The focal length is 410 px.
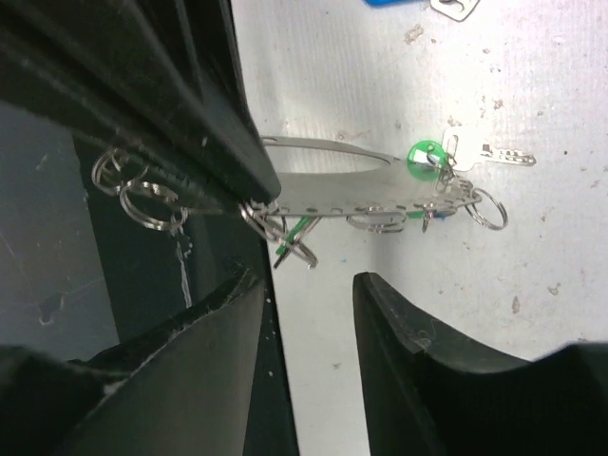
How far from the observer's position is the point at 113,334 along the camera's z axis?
0.33 m

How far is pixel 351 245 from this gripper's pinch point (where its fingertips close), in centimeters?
12.5

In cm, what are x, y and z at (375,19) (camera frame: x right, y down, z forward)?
(4.2, -12.2, 23.8)

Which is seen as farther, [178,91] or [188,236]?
[188,236]

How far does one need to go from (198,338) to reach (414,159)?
0.649ft

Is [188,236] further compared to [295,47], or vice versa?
[188,236]

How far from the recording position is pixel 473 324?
262 millimetres

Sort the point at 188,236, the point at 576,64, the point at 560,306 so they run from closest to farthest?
the point at 576,64, the point at 560,306, the point at 188,236

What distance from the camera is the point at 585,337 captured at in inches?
9.70

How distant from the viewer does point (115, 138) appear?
0.10m

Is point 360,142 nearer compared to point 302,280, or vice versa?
point 360,142

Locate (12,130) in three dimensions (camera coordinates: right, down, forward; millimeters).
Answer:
(-222, -74, 316)

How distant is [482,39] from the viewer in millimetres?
227

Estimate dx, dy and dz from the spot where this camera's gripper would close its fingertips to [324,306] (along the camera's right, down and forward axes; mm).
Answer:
(13, 36, 135)

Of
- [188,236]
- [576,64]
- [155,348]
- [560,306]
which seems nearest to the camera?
[155,348]

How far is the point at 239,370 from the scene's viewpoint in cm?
10.6

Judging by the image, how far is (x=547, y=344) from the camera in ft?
0.83

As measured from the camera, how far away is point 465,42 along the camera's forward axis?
229 millimetres

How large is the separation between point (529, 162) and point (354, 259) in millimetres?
119

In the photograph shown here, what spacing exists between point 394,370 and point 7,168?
0.36m

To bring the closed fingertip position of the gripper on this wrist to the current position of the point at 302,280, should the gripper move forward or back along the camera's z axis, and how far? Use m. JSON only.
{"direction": "forward", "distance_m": 0.135}

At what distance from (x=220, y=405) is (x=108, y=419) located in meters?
0.04

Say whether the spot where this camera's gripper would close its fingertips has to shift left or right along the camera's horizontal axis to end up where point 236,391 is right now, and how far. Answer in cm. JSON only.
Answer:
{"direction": "left", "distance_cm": 1.7}

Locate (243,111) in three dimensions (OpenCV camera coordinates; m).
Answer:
(-0.018, -0.034, 0.122)

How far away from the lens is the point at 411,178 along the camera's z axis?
240 millimetres
